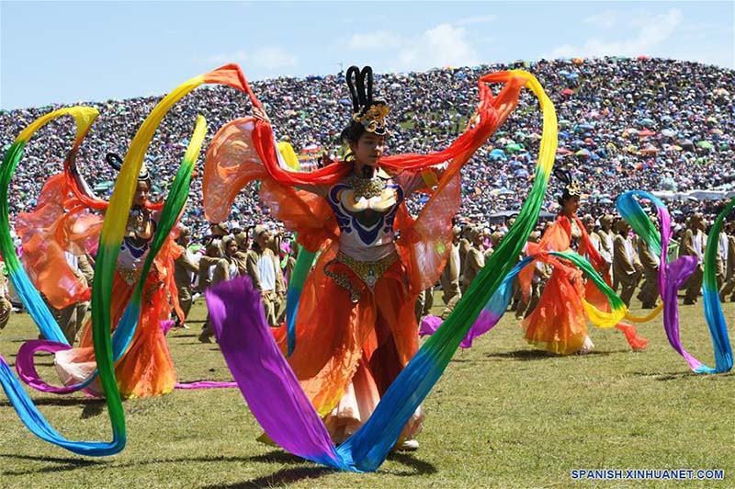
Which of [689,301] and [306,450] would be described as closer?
[306,450]

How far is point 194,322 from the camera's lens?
2009 cm

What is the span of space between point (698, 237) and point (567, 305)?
9.84 m

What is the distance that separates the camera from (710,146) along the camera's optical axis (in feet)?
183

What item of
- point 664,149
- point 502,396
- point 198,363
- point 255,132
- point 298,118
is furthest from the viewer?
point 298,118

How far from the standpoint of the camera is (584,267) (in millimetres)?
10859

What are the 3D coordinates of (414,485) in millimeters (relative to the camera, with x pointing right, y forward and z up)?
(255, 5906, -1299)

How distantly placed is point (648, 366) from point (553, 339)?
61.8 inches

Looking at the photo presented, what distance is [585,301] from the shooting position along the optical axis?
40.6 feet

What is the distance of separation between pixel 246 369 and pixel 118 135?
2474 inches

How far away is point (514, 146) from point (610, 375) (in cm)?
4653

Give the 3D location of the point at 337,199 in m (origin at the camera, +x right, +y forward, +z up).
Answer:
(-0.19, 7.07, 0.29)

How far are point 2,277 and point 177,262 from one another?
10.5 ft

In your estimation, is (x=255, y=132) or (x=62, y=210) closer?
(x=255, y=132)

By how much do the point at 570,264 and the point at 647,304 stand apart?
7476mm

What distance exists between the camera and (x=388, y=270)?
7.07 meters

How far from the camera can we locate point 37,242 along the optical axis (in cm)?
1015

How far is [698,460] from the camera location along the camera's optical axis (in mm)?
6363

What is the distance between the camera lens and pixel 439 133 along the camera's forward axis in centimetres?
6350

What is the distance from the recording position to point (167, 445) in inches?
291

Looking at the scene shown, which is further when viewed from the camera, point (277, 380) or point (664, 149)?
point (664, 149)

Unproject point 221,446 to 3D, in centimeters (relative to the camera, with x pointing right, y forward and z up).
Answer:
(-97, 727, -134)

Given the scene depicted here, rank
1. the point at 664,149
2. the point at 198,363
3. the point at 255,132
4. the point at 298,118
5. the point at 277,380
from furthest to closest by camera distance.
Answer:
1. the point at 298,118
2. the point at 664,149
3. the point at 198,363
4. the point at 255,132
5. the point at 277,380
